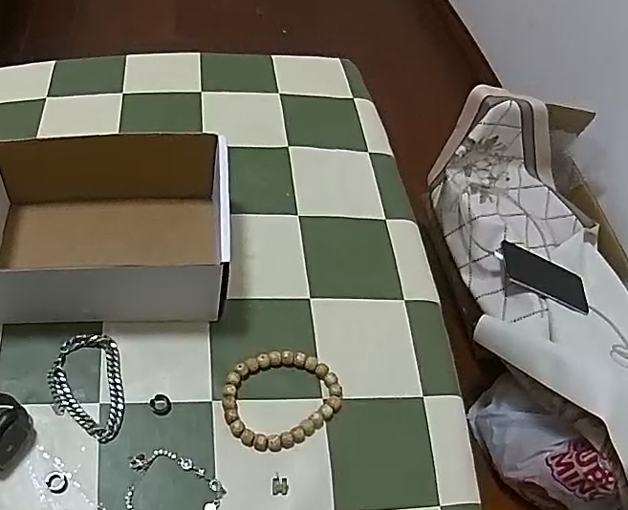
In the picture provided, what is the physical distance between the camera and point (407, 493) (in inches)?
14.60

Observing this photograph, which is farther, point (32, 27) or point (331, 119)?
point (32, 27)

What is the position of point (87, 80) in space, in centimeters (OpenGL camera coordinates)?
(-21.9, 18.7, -55.4)

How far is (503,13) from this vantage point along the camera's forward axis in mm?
1306

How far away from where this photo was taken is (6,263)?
1.354ft

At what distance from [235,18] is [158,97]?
1011 millimetres

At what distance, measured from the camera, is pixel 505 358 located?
75.7cm

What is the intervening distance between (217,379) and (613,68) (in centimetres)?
94.7

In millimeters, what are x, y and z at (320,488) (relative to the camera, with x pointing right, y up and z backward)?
(6, -150, -361)

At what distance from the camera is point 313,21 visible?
1500 millimetres

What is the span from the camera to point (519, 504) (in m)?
0.830

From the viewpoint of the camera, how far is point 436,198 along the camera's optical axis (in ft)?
3.126

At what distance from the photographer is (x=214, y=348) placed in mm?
406

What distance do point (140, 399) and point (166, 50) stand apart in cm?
114.3

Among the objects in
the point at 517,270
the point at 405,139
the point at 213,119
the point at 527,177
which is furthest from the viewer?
the point at 405,139

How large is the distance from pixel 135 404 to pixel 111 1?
4.570 ft

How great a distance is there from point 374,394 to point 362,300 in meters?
0.078

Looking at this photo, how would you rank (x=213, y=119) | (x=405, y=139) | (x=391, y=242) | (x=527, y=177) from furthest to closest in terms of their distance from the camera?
(x=405, y=139), (x=527, y=177), (x=213, y=119), (x=391, y=242)

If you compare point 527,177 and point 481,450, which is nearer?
point 481,450

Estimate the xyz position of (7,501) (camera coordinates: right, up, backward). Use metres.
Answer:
(-0.194, -0.151, -0.312)

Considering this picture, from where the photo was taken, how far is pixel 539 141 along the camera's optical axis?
941 mm

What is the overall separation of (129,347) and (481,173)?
69.3 cm

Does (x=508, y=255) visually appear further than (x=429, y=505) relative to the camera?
Yes
